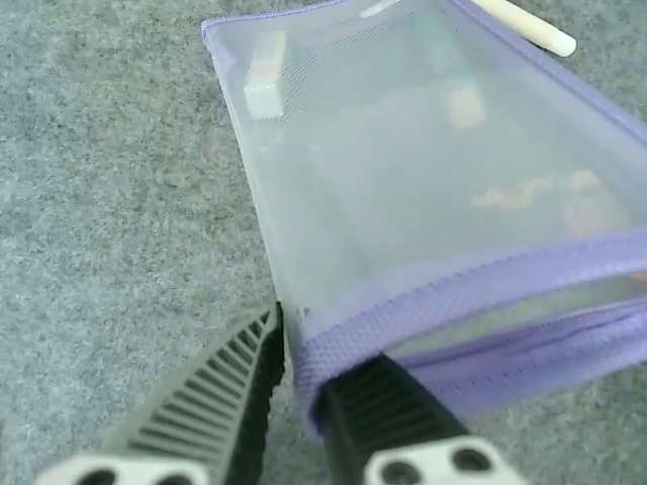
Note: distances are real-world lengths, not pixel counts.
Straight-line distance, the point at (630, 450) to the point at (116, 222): 35.0 centimeters.
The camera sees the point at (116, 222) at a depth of 24.5 centimeters.
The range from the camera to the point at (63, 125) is 23.9 centimeters.
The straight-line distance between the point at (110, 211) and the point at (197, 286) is 6.0 centimeters.
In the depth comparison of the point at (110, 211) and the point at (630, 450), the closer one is the point at (110, 211).
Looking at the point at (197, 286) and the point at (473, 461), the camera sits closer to the point at (473, 461).
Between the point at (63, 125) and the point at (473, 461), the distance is 24.9 centimeters.
